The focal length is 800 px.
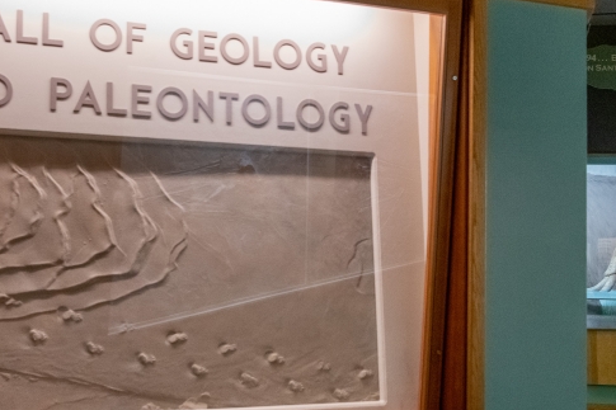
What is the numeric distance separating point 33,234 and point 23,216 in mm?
46

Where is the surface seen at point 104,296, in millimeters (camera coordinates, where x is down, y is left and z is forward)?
(213, 473, 1850)

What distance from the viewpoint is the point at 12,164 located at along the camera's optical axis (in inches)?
69.9

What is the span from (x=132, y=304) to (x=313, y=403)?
530 millimetres

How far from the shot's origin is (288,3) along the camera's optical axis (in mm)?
2035

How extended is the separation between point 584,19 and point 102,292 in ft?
4.92

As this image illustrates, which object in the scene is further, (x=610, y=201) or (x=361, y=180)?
(x=610, y=201)

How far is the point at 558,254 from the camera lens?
2199 mm

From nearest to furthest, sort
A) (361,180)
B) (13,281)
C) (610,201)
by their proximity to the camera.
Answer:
(13,281), (361,180), (610,201)

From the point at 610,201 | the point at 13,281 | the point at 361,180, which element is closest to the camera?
the point at 13,281

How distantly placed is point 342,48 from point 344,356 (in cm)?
80

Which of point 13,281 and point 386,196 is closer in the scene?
point 13,281

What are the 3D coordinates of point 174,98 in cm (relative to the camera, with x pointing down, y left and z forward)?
(-26, 32, 192)

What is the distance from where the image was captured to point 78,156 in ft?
6.00

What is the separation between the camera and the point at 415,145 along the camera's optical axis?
7.01 ft

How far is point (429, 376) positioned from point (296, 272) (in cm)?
46

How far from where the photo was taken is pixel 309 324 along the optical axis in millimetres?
2043

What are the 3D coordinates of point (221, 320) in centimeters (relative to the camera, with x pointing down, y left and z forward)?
(28, 21, 196)

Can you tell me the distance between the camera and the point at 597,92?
8.18 metres

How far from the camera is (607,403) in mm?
7133

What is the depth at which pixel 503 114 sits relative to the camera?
2.15 m

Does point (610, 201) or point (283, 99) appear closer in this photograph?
point (283, 99)

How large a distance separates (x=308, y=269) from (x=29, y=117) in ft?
2.53
